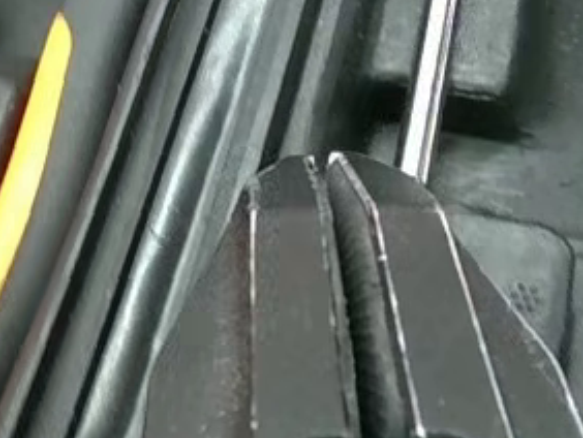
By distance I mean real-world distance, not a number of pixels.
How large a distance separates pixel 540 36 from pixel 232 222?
65mm

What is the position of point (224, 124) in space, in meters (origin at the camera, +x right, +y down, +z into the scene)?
(-0.009, -0.012, 0.107)

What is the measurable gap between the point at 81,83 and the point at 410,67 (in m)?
0.047

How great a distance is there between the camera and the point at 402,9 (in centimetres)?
11.9

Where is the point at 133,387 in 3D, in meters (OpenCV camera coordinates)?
(-0.018, 0.019, 0.095)

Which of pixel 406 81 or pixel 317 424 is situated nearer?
pixel 317 424

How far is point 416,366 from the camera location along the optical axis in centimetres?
6.2

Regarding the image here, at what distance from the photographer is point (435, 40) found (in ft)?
0.378

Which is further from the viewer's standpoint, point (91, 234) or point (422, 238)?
point (91, 234)

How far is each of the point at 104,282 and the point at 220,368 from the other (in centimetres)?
3.9

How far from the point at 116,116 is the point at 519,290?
5.5cm

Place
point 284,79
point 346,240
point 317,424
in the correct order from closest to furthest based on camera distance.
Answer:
point 317,424
point 346,240
point 284,79

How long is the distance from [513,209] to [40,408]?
0.068m

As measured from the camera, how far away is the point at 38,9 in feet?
0.459

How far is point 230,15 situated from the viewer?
11.2 centimetres

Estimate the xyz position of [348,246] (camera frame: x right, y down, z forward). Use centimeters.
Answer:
(0.5, 0.3, 7.8)

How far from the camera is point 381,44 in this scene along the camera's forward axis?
0.118m

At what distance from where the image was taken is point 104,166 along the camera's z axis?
102 millimetres

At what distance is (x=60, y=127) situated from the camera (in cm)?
11.0

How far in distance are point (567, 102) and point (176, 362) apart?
8.1cm

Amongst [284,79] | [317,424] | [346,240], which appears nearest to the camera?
[317,424]

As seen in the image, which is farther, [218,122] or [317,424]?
[218,122]

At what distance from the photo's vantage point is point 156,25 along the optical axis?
10.9 centimetres
